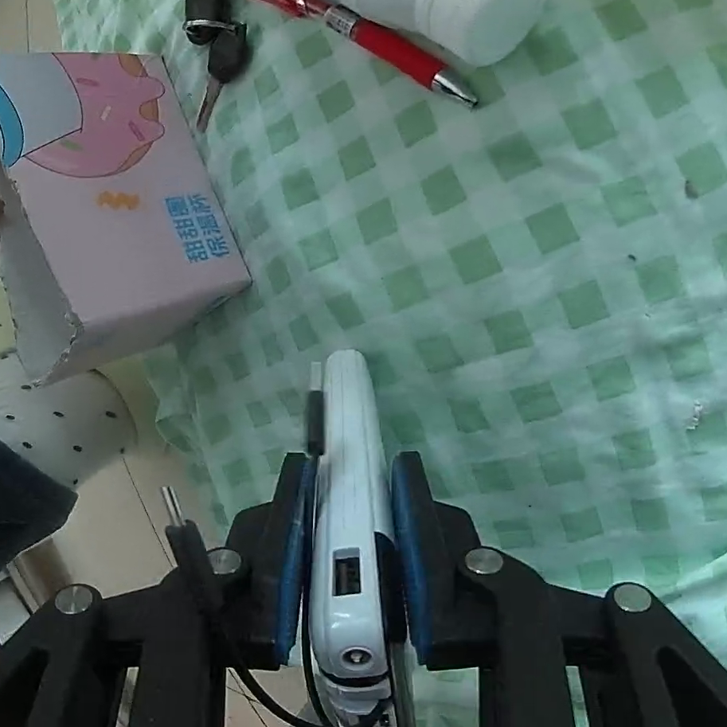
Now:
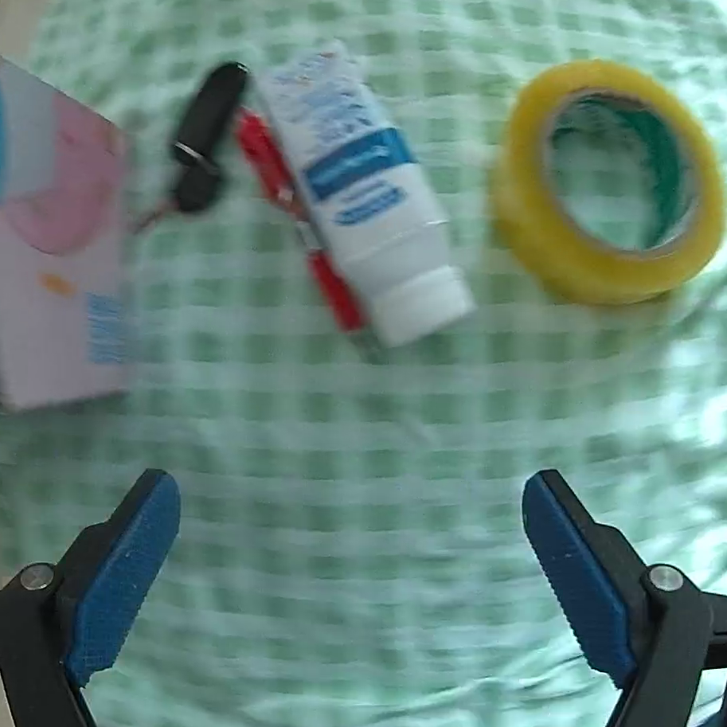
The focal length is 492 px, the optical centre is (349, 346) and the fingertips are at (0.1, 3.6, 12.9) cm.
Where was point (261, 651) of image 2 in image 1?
[492, 543]
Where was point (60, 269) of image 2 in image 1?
[116, 186]
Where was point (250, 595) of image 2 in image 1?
[456, 469]
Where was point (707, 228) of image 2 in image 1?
out of view
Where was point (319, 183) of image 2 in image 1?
out of view
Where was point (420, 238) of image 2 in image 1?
out of view
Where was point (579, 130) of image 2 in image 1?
out of view
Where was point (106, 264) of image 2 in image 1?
[178, 169]
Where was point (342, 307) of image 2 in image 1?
[410, 63]
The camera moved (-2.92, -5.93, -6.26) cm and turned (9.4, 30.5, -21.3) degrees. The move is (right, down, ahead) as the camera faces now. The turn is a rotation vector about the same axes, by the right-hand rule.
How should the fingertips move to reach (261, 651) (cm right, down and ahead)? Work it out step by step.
In image 1: (492, 543)
Lens distortion: too large to triangulate
Depth by eye ≈ 23.5 cm
Right of the camera ≈ -4.9 cm
Down from the camera ≈ 17.2 cm
From the fingertips = (right, down, depth) - fingertips = (-4.9, 17.2, 23.5) - (0.1, 3.6, 12.9) = (-5.0, 13.6, 10.6) cm
Between the fingers? no
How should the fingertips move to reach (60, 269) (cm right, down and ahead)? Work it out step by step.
In image 1: (116, 186)
Lens distortion: large, but it mostly cancels out here
With the camera's turn undone = (116, 186) rotated by (-9.4, -30.5, 21.3) degrees = (-206, 52)
Disparity in x = -206 - 60 = -266 px
Pixels from centre = -206 - 349 = -555 px
Depth = (focal length × move right - pixels from centre × move ahead) / disparity = (492 × (-2.92) - (-555) × (-6.26)) / (-266) = (-1436.64 - 3474.3) / (-266) = -4910.94 / (-266) = 18.5 cm
Right of the camera ≈ -12.6 cm
Down from the camera ≈ -3.4 cm
From the fingertips = (right, down, depth) - fingertips = (-12.6, -3.4, 18.5) - (0.1, 3.6, 12.9) = (-12.7, -7.0, 5.6) cm
Between the fingers? no
